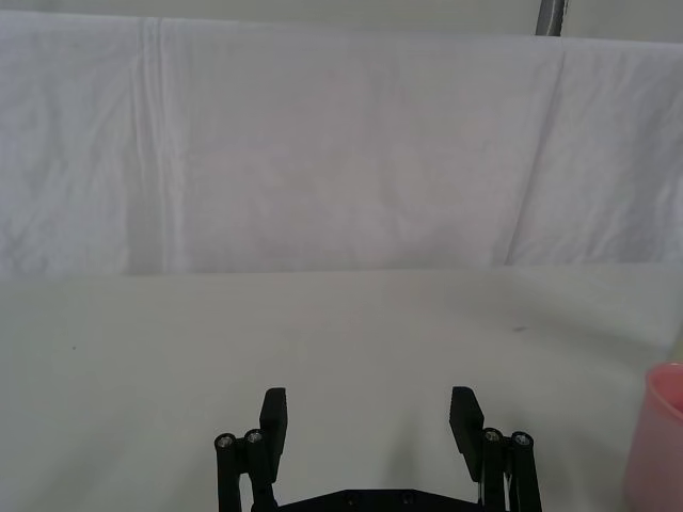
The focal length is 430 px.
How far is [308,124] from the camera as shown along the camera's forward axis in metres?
0.537

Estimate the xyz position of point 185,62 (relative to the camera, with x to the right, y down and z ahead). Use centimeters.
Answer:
(-18.5, -22.5, 48.7)

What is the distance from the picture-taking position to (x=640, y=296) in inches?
21.32

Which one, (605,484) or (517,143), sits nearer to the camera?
(605,484)

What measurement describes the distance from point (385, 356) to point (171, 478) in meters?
0.211

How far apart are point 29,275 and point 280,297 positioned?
0.370 m

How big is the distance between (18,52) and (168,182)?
0.202 metres

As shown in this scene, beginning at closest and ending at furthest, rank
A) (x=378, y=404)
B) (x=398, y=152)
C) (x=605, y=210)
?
(x=378, y=404), (x=398, y=152), (x=605, y=210)

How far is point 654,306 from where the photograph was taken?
51.7 cm

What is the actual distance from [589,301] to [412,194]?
266 millimetres

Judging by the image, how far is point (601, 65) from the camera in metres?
0.549

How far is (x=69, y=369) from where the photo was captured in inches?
15.42

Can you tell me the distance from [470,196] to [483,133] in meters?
0.090

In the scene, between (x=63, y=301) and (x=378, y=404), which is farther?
(x=63, y=301)

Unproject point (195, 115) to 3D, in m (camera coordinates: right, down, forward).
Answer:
(-0.183, -0.173, 0.517)

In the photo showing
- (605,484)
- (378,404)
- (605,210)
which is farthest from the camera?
(605,210)

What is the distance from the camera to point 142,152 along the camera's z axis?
0.530 m

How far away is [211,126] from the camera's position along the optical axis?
52.5 cm

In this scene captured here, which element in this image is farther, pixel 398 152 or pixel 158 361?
pixel 398 152

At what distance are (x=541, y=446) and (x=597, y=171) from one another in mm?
461

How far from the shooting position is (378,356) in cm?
41.7

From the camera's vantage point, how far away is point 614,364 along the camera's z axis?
41.3 centimetres

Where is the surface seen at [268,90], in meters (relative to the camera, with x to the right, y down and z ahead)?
(-0.093, -0.201, 0.511)
